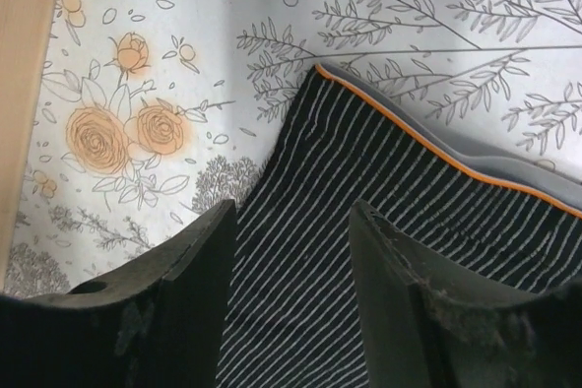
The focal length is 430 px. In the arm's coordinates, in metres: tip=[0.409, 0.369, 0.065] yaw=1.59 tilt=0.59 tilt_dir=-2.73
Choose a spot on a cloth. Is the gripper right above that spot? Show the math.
Cloth: pixel (346, 159)
Spot straight below the gripper: (321, 159)
Offset right in the picture ~ 0.011 m
Offset up in the picture ~ 0.002 m
Picture right, in the arm's axes = (cos(yaw), sin(yaw)) = (cos(1.59), sin(1.59)) = (-0.019, 1.000)
Picture up, in the arm's axes = (-sin(yaw), cos(yaw)) = (-1.000, -0.019)
Move = offset right * picture right + offset up * picture up = 0.011 * (-0.019, 1.000) + 0.002 * (-1.000, -0.019) = (-0.002, 0.011) m
Target = tip + move = (0.409, 0.369) + (-0.002, 0.011) = (0.407, 0.380) m
Length of the move = sqrt((-0.002)**2 + 0.011**2) = 0.011 m
Lined up (within 0.02 m)? 0.011 < 0.02, so yes
